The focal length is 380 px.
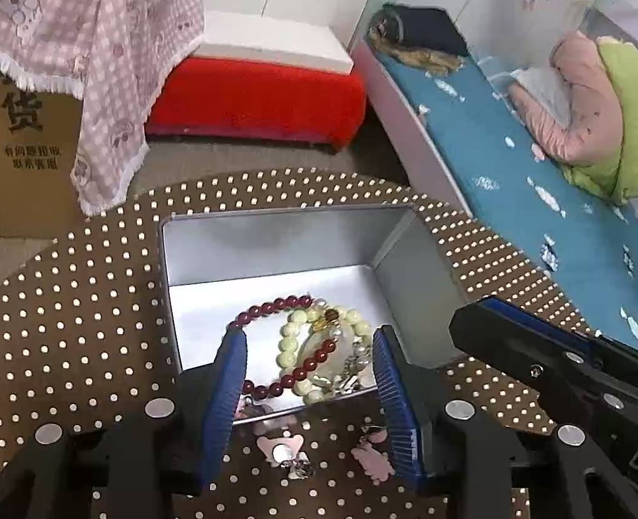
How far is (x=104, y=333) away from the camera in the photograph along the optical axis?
188 millimetres

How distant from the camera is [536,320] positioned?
0.135 meters

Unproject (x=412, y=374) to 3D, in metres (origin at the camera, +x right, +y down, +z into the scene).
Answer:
(0.024, 0.030, 0.095)

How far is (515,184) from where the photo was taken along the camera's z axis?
1007 mm

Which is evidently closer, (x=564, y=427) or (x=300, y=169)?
(x=564, y=427)

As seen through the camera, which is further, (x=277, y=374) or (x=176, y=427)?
(x=277, y=374)

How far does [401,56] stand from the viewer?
1.198 m

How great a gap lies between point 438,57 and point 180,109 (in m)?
0.924

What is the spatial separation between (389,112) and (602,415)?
4.081 ft

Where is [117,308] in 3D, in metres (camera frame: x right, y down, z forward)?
(-0.115, 0.029, 0.199)

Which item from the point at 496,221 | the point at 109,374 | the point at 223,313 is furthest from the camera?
the point at 496,221

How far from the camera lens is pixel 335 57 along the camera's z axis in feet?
3.795

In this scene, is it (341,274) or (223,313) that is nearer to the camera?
(223,313)

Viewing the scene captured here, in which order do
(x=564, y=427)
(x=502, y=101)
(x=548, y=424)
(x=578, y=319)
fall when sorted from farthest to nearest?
(x=502, y=101)
(x=578, y=319)
(x=548, y=424)
(x=564, y=427)

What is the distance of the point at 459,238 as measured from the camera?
1.067 ft

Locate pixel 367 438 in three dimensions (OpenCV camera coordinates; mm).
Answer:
(27, 102, 201)

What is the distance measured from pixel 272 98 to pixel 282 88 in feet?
0.154

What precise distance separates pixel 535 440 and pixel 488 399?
195mm

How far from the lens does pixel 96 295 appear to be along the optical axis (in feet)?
0.652

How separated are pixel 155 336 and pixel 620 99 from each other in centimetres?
157.1

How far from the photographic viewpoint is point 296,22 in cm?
126.3

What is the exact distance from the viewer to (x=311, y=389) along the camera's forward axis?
201 millimetres

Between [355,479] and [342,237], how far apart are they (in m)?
0.140
